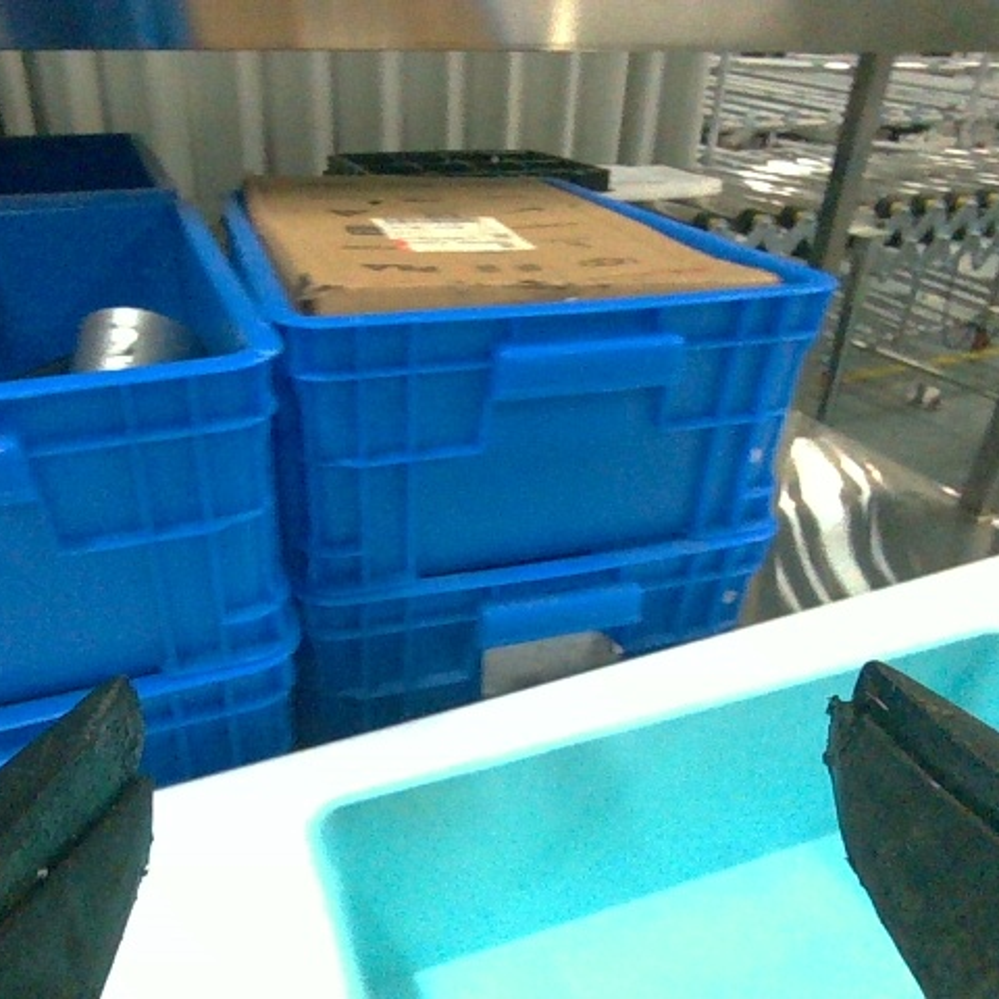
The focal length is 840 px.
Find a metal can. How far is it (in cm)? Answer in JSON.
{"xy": [136, 340], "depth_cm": 51.5}
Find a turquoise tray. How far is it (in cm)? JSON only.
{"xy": [365, 877], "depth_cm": 29.7}
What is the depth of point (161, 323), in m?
0.523
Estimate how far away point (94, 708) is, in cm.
9.1
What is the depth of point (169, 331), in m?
0.524
